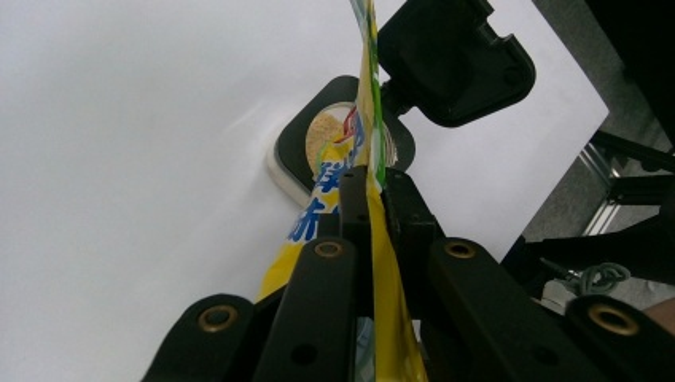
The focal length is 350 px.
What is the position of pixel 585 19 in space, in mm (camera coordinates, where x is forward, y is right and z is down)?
(1302, 950, -650)

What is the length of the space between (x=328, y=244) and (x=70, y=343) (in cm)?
25.6

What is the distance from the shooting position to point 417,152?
0.32 meters

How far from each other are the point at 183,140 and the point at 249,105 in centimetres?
5.7

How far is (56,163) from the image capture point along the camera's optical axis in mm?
235

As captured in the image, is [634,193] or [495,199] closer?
[495,199]

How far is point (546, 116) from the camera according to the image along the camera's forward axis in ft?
1.20

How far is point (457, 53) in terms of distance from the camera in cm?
17.3

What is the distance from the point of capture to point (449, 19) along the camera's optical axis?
16.4 centimetres

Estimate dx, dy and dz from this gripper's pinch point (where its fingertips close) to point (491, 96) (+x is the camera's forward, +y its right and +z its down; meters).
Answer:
(0.067, 0.070, -0.056)

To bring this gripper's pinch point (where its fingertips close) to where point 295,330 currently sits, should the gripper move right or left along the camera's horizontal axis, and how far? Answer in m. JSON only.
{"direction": "left", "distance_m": 0.017}

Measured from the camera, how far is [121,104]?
0.812 feet

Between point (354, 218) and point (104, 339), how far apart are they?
24.7cm

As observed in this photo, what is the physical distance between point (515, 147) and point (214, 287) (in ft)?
1.03

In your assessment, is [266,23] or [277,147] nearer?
[277,147]

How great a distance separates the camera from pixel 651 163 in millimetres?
1201

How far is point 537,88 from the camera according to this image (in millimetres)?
363

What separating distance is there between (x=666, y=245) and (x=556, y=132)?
17.8cm

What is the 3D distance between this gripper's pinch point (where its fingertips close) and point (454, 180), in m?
0.24

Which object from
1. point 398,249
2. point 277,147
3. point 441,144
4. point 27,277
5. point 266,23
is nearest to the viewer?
point 398,249

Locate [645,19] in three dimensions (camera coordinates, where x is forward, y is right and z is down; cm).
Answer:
(96.6, 87.1, -48.0)

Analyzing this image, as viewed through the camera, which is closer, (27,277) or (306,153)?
(306,153)

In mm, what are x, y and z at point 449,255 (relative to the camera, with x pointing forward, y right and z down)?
(72, 24, 14)

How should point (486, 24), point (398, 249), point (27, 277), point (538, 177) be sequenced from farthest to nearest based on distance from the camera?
1. point (538, 177)
2. point (27, 277)
3. point (486, 24)
4. point (398, 249)

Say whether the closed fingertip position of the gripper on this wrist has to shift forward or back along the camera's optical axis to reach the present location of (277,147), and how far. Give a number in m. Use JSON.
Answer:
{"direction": "forward", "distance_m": 0.088}

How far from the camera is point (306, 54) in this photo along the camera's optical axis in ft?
0.95

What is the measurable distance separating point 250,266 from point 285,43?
18.4cm
